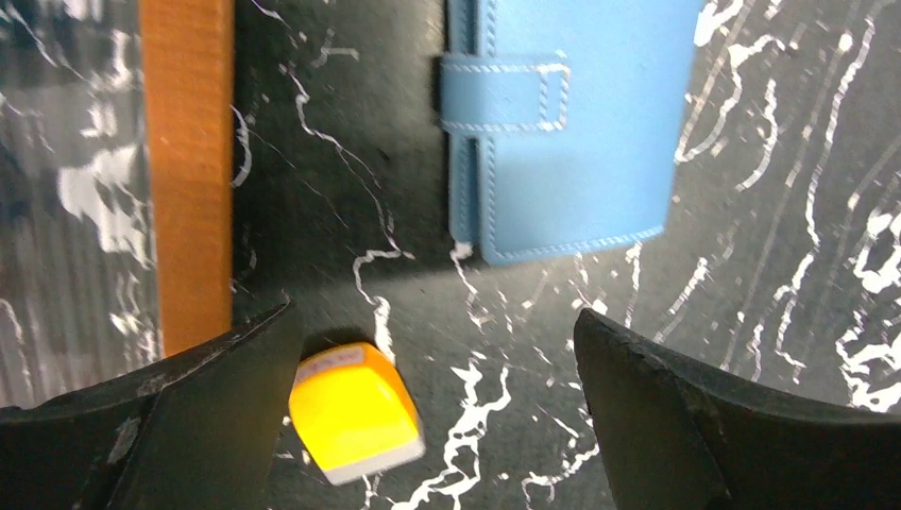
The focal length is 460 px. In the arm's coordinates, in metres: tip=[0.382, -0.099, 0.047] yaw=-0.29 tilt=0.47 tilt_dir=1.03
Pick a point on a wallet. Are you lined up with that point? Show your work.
Wallet: at (564, 69)
Spot straight below the gripper: (426, 272)
Offset right in the picture ≈ 0.037 m
Offset up in the picture ≈ 0.074 m
Picture right, in the arm's axes = (cos(yaw), sin(yaw)) = (cos(-0.29), sin(-0.29)) = (0.958, -0.286)
Picture up, in the arm's axes = (-sin(yaw), cos(yaw)) = (0.286, 0.958)
Move = offset right × picture right + offset up × picture up = 0.037 × (0.958, -0.286) + 0.074 × (0.286, 0.958) = (0.057, 0.060) m
New position = tip + move = (0.382, -0.099) + (0.057, 0.060) = (0.439, -0.039) m
Distance to move = √(0.057² + 0.060²) = 0.083 m
Lined up (within 0.02 m)? 0.083 ≥ 0.02, so no
